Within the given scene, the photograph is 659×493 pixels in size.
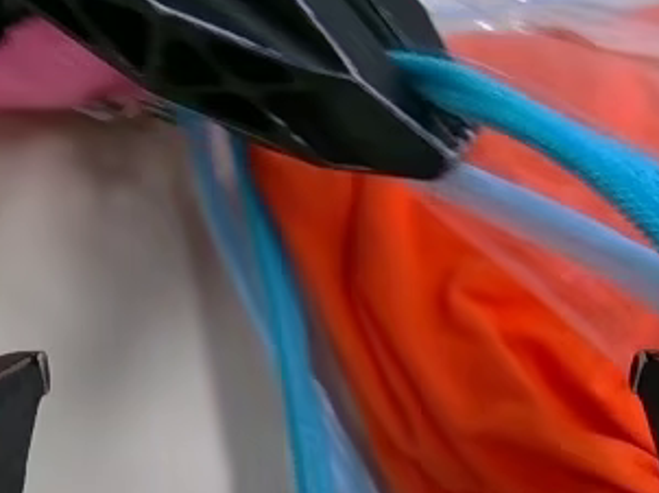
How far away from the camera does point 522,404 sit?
13.9 cm

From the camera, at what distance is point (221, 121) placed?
0.393 ft

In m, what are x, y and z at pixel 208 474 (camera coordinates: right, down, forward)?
(-0.022, 0.042, 0.155)

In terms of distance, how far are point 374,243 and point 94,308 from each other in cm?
6.1

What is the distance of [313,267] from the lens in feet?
0.556

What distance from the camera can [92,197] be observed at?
198 millimetres

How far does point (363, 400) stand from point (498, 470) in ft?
0.095

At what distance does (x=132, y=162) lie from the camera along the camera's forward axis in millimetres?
206

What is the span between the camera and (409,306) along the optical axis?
6.23 inches

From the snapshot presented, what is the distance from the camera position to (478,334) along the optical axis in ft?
0.485

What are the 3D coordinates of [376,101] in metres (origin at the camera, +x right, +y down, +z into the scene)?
(0.005, -0.017, 0.106)

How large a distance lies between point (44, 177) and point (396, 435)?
105mm

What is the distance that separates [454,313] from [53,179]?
10.2 centimetres

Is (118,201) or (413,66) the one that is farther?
(118,201)

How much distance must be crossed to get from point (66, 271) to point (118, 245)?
0.51 inches

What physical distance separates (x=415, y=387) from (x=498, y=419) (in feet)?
0.059

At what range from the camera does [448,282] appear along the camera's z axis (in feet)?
0.523

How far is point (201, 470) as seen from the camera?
0.511 feet

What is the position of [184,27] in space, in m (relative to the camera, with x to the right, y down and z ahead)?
(-0.017, -0.026, 0.103)
